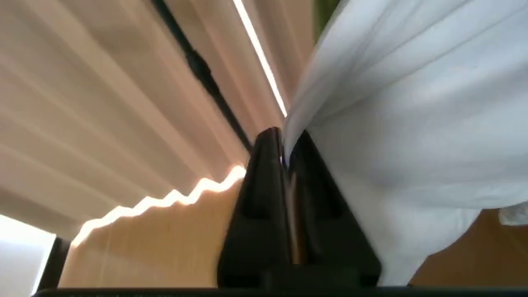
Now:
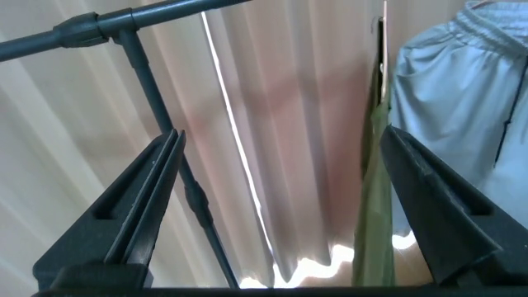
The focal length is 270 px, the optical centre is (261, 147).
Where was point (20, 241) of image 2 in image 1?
[76, 130]
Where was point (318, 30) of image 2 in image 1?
out of view
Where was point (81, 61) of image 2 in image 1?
out of view
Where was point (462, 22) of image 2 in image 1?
out of view
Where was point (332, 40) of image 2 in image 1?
out of view
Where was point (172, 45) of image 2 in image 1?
out of view
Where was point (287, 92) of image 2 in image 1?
out of view
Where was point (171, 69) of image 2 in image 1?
out of view
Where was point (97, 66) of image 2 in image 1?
out of view
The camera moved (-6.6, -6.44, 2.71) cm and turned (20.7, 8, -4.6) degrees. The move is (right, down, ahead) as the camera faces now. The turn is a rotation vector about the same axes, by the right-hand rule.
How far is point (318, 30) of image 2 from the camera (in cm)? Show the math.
Same point in image 1: out of view, so can't triangulate
Depth ≈ 56.2 cm
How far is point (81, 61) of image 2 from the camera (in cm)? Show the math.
Same point in image 1: out of view, so can't triangulate
Depth ≈ 49.9 cm
